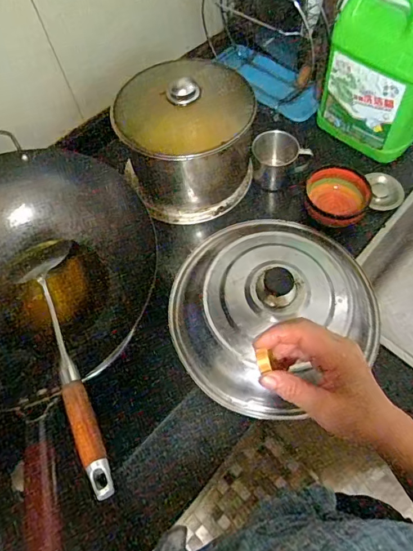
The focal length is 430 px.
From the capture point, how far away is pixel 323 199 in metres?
0.763

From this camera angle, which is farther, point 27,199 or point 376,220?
point 376,220

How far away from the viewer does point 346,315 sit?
0.616 metres

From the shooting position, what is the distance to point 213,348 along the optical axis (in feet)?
2.008

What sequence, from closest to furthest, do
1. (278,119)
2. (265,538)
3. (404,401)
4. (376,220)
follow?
1. (265,538)
2. (404,401)
3. (376,220)
4. (278,119)

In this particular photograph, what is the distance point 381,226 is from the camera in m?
0.737

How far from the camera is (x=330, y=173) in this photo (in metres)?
0.736

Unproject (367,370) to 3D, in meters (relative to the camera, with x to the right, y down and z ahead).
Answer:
(0.135, 0.078, 0.361)

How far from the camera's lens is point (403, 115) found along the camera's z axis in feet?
2.296

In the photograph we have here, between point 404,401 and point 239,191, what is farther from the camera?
point 239,191

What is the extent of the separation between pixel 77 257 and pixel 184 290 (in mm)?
167

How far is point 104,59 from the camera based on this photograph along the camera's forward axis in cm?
78.7

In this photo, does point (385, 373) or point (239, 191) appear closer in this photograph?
point (385, 373)

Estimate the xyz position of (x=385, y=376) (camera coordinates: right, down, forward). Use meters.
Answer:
(0.262, 0.145, 0.632)

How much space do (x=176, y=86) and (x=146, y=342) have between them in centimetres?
39.6

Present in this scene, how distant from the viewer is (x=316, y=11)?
2.428ft

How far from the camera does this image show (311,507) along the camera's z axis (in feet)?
1.487

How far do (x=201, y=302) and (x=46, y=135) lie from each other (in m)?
0.427

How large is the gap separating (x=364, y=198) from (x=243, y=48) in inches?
18.00

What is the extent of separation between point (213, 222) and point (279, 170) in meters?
0.176

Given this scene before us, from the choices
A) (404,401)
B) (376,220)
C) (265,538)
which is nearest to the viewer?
(265,538)

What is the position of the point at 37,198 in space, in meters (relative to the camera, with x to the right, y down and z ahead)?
(-0.261, -0.122, 0.666)

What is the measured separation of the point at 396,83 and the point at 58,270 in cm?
59.9
